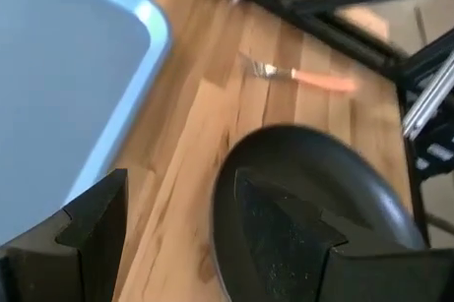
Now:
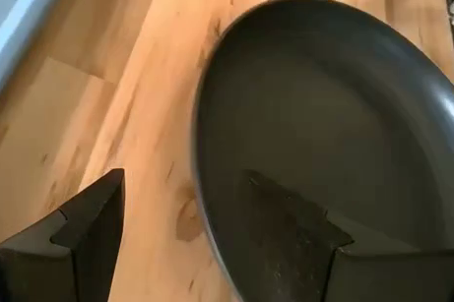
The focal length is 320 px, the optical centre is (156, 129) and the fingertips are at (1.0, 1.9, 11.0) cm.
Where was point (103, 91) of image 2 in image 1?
[156, 181]
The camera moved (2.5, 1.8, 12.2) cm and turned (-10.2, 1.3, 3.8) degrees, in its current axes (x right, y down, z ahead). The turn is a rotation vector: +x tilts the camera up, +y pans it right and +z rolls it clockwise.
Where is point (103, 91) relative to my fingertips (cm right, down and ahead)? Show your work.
Match in image 1: (156, 181)
Lens distortion: small
Corrected for the turn = (156, 181) rotated by (10.2, -1.3, -3.8) degrees = (150, 124)
Shift in x = 150 - 103 = 47 px
Pixels from centre = 150 - 156 = -6 px
Depth = (focal length · move right - pixels from centre · move ahead) / shift = (320 · 2.5 - (-6) · 12.2) / 47 = (800 - (-73.2)) / 47 = 873.2 / 47 = 18.6 cm
Right of the camera = (x - centre x) · depth / focal length = (103 - 156) · 18.6 / 320 = -3.1 cm
Down from the camera = (y - centre y) · depth / focal length = (91 - 129) · 18.6 / 320 = -2.2 cm
Offset = (right, down, depth) - fingertips = (-3.1, -2.2, 18.6) - (1.0, 1.9, 11.0) = (-4.1, -4.1, 7.6) cm
Between the fingers? no
